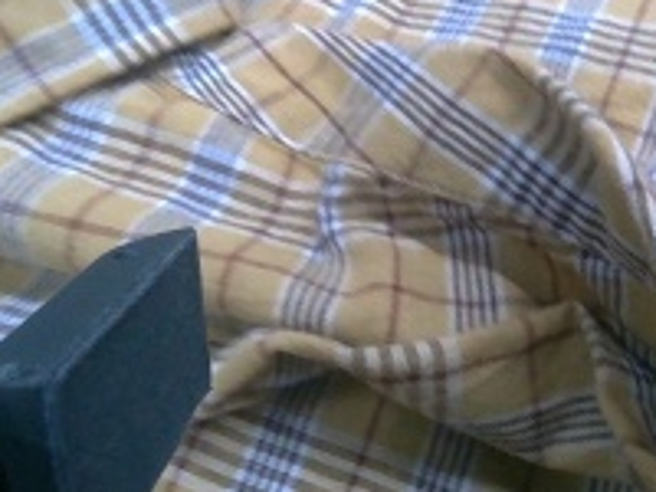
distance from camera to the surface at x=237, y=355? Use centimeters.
around 11.5 cm
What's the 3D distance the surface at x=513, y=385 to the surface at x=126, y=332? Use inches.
around 2.6 in
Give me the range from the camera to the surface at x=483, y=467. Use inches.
around 5.4 in
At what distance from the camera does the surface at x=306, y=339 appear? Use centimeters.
around 11.5 cm
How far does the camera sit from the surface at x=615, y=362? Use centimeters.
around 10.5 cm
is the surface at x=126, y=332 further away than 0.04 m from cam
yep
